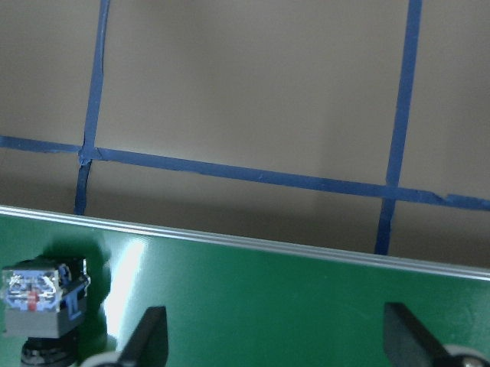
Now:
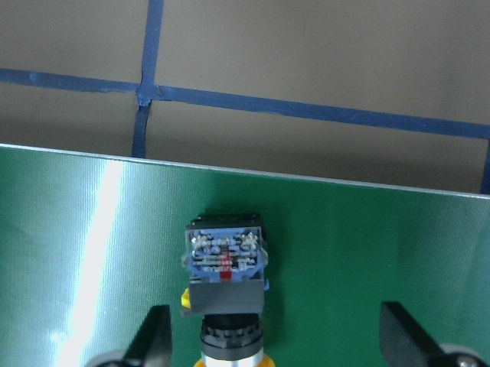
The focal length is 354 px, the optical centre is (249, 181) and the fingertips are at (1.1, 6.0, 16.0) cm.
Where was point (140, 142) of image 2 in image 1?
[82, 195]
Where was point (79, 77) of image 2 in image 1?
[34, 140]
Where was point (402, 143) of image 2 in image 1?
[302, 199]
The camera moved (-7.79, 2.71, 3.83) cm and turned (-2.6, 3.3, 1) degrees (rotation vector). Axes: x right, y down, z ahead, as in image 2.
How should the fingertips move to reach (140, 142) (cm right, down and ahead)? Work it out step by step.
Same point in image 1: (82, 195)
Lens distortion: small
Corrected for the turn = (82, 195) rotated by (2.6, -3.3, -1) degrees = (57, 182)
Parallax in x = 57 − 140 = -83 px
Pixels from centre = 57 − 249 = -192 px
Depth = (focal length × move right − pixels from centre × move ahead) / parallax = (354 × (-7.79) − (-192) × 3.83) / (-83) = (-2757.66 − (-735.36)) / (-83) = -2022.3 / (-83) = 24.4 cm
Right of the camera = (x − centre x) × depth / focal length = (140 − 249) × 24.4 / 354 = -7.5 cm
Down from the camera = (y − centre y) × depth / focal length = (142 − 181) × 24.4 / 354 = -2.7 cm
From the fingertips = (right, down, depth) − fingertips = (-7.5, -2.7, 24.4) − (1.1, 6.0, 16.0) = (-8.6, -8.7, 8.4) cm
If I closed now, would that point be between the fingertips? no
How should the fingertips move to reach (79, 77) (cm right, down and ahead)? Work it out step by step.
Same point in image 1: (34, 140)
Lens distortion: small
Corrected for the turn = (34, 140) rotated by (2.6, -3.3, -1) degrees = (3, 126)
Parallax in x = 3 − 79 = -76 px
Pixels from centre = 3 − 249 = -246 px
Depth = (focal length × move right − pixels from centre × move ahead) / parallax = (354 × (-7.79) − (-246) × 3.83) / (-76) = (-2757.66 − (-942.18)) / (-76) = -1815.48 / (-76) = 23.9 cm
Right of the camera = (x − centre x) × depth / focal length = (79 − 249) × 23.9 / 354 = -11.5 cm
Down from the camera = (y − centre y) × depth / focal length = (77 − 181) × 23.9 / 354 = -7.0 cm
From the fingertips = (right, down, depth) − fingertips = (-11.5, -7.0, 23.9) − (1.1, 6.0, 16.0) = (-12.6, -13.0, 7.9) cm
If I closed now, would that point be between the fingertips? no
